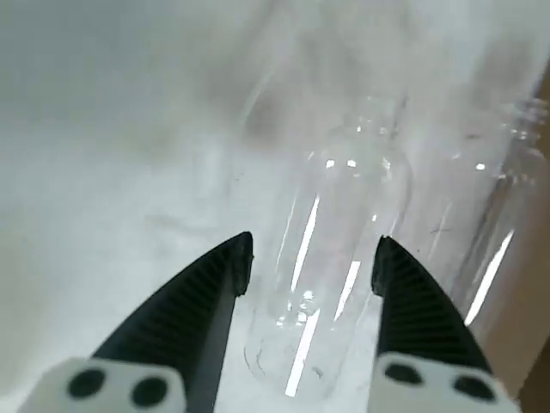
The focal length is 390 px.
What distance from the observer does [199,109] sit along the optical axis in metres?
0.158

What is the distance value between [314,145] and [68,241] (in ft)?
0.376

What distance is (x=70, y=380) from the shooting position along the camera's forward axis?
0.069 meters

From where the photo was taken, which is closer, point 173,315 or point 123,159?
point 173,315

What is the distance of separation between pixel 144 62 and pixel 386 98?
99 millimetres

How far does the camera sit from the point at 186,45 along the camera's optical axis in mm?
149

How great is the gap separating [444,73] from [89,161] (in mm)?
153

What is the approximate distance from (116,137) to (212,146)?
0.038 metres

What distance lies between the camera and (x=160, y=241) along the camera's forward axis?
0.174 meters

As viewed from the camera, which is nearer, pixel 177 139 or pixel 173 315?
pixel 173 315

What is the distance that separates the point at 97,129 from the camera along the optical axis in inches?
6.10

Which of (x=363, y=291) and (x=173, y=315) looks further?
(x=363, y=291)

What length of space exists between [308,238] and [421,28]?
0.101 meters

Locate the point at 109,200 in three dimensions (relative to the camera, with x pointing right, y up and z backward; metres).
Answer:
(-0.073, 0.003, -0.165)

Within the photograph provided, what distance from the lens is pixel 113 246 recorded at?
17.2 centimetres

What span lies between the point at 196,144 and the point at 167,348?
0.096 m

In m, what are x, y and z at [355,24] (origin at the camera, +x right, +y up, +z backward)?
(0.029, 0.073, -0.155)

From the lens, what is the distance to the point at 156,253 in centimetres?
17.6

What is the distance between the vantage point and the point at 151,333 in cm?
8.9

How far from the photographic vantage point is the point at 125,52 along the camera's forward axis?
0.484 ft

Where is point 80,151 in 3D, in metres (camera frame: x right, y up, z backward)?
(-0.082, 0.022, -0.157)
